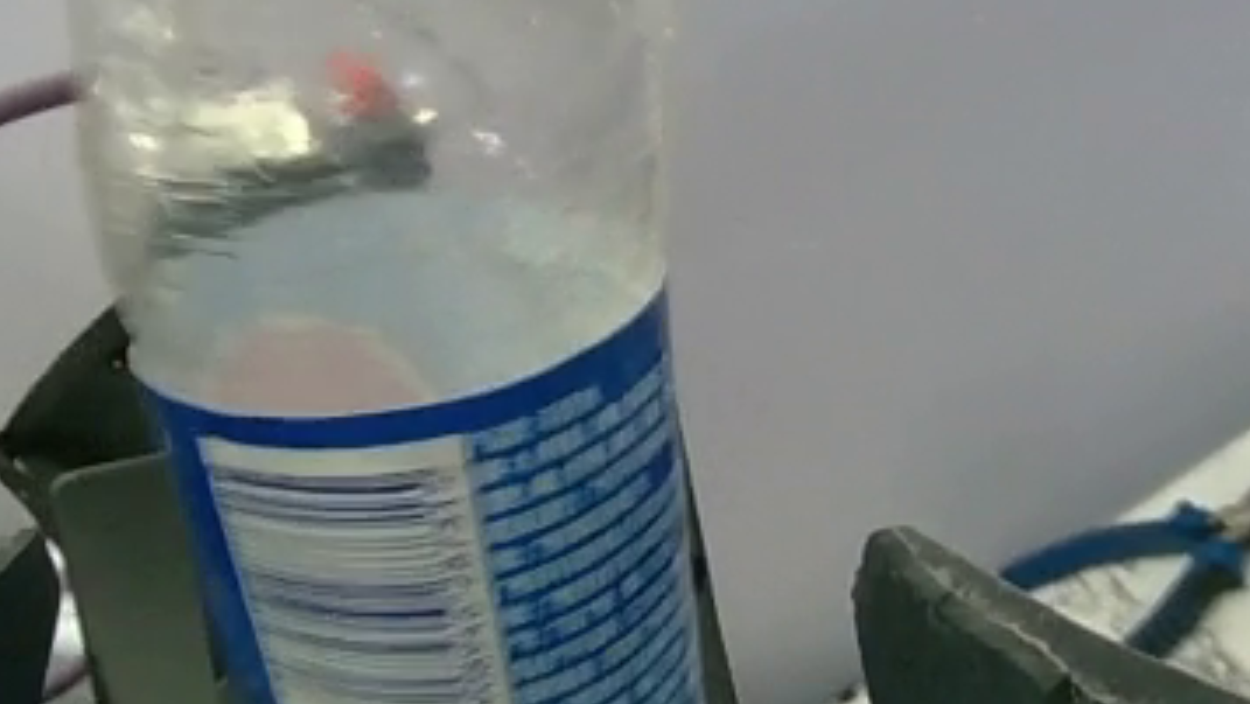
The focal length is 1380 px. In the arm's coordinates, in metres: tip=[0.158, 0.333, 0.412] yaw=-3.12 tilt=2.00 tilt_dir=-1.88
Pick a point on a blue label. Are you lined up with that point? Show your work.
Blue label: at (449, 593)
Going straight down, the gripper lands at: (451, 564)
Offset right in the picture ≈ 0.003 m
Offset up in the picture ≈ -0.016 m
Picture right, in the arm's axes = (cos(yaw), sin(yaw)) = (cos(-3.12), sin(-3.12)) = (-1.000, -0.022)
Picture up, in the arm's axes = (-sin(yaw), cos(yaw)) = (0.022, -1.000)
Move = offset right × picture right + offset up × picture up = 0.003 × (-1.000, -0.022) + (-0.016) × (0.022, -1.000) = (-0.003, 0.016) m
Target = tip + move = (0.158, 0.333) + (-0.003, 0.016) = (0.155, 0.349) m
Length of the move = √((-0.003)² + 0.016²) = 0.016 m
Lined up (within 0.02 m)? 0.016 < 0.02, so yes
